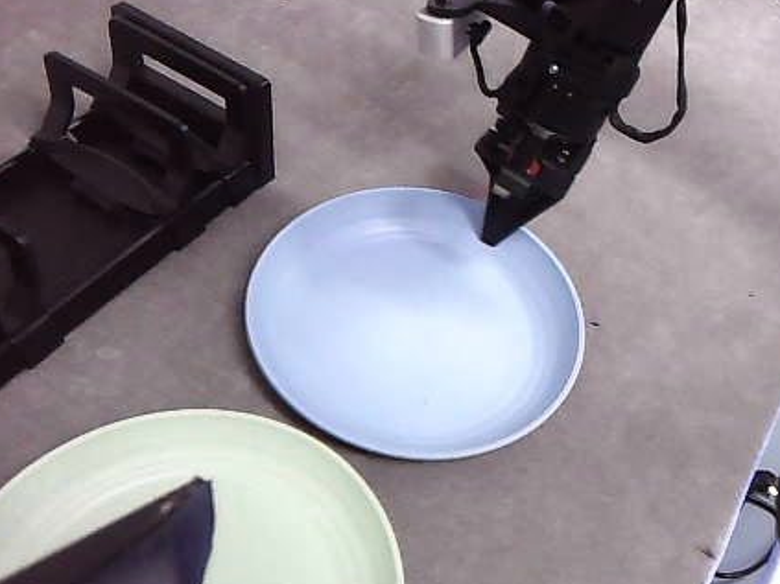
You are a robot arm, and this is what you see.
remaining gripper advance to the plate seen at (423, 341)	0.363 meters
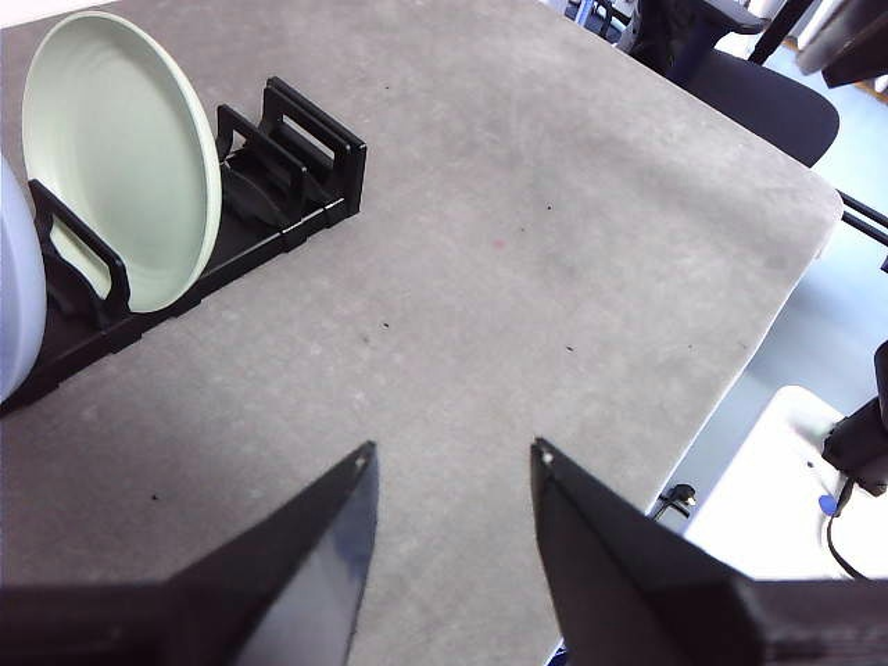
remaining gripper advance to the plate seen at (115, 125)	0.355 meters
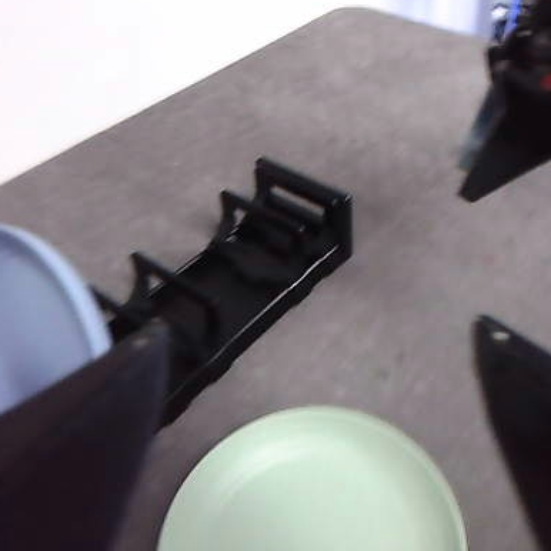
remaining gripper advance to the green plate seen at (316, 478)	0.266 meters
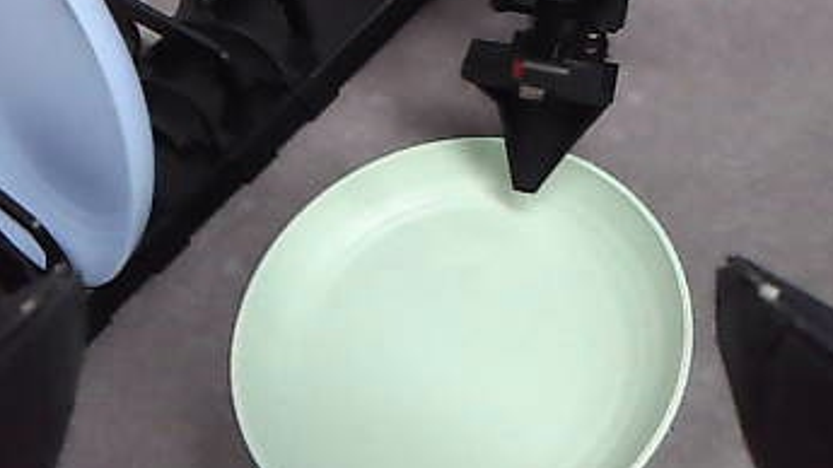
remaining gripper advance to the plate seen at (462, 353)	0.302 meters
